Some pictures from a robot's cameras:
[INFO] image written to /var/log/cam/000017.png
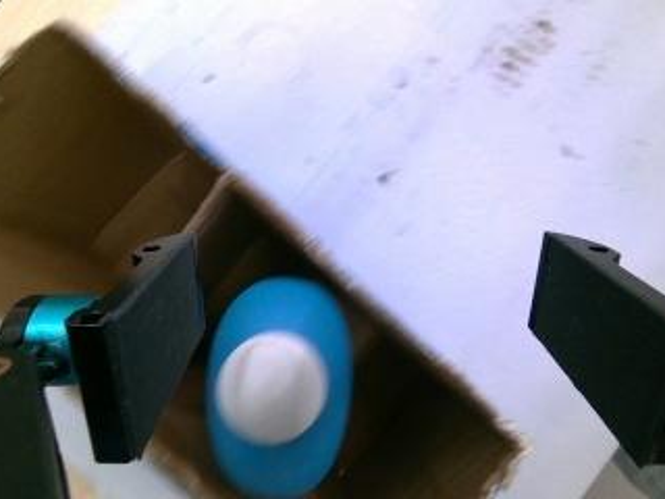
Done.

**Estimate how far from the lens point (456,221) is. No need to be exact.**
34 cm

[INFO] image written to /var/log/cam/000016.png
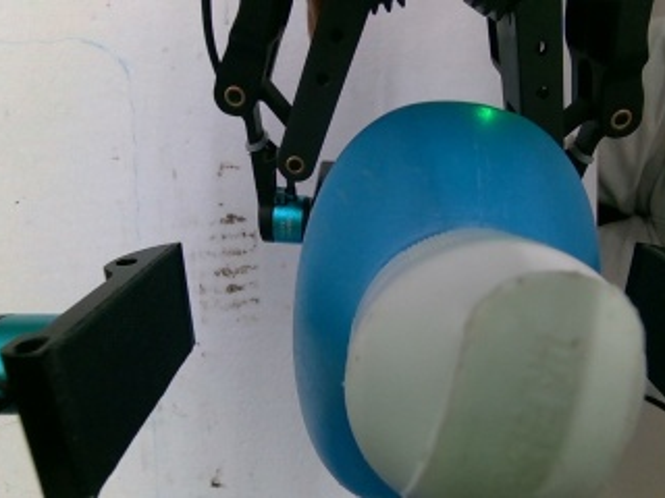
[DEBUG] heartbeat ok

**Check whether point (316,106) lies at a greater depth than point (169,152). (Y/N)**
N

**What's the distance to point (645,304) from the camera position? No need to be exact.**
9 cm

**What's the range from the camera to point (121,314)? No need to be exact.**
8 cm

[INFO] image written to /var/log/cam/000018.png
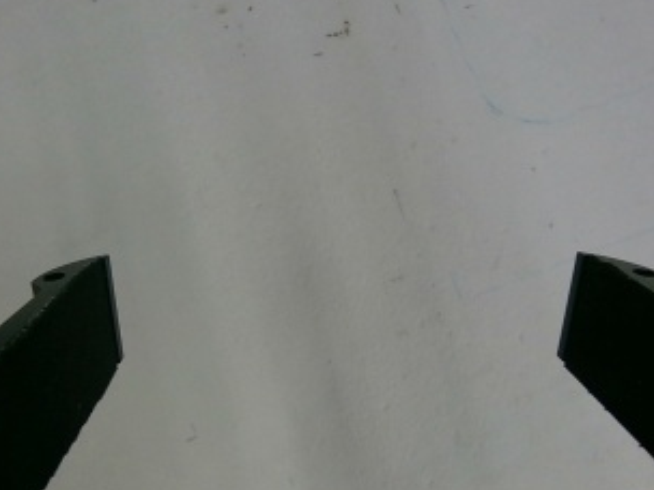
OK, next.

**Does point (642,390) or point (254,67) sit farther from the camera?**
point (254,67)

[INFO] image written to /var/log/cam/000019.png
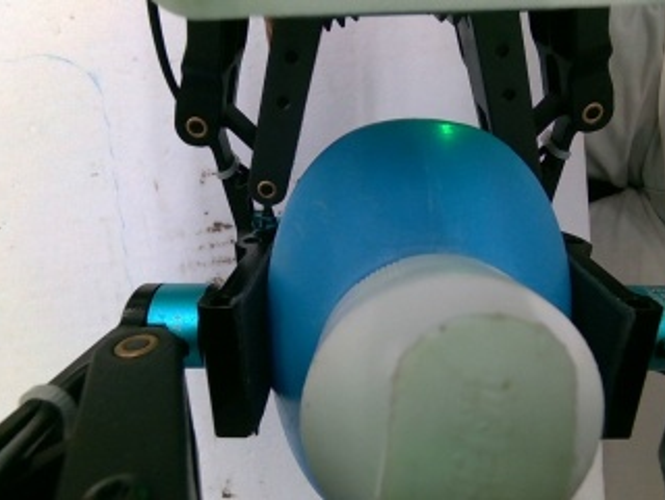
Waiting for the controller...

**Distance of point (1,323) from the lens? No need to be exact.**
31 cm

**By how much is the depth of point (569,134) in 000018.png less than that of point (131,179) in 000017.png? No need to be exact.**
5 cm

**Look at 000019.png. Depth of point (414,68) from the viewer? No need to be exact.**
28 cm

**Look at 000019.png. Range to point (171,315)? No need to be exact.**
8 cm

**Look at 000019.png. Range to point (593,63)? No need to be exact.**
10 cm

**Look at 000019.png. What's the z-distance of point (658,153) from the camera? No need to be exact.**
40 cm

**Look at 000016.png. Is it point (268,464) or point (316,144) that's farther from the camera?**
point (268,464)

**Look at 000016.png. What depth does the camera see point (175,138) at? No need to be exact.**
30 cm

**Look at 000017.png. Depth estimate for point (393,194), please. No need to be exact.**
34 cm

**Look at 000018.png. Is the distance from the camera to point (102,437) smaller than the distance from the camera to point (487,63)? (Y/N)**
Y

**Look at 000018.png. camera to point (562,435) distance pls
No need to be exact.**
25 cm

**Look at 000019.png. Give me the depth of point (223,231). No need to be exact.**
30 cm

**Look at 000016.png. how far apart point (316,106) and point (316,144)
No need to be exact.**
1 cm

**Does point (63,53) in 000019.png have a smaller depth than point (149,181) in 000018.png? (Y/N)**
N

